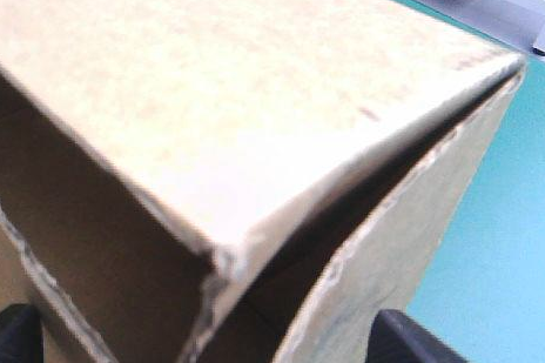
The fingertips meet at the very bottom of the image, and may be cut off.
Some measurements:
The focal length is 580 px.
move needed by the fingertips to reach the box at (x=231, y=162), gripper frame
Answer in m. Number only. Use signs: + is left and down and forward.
-0.004, -0.043, -0.007

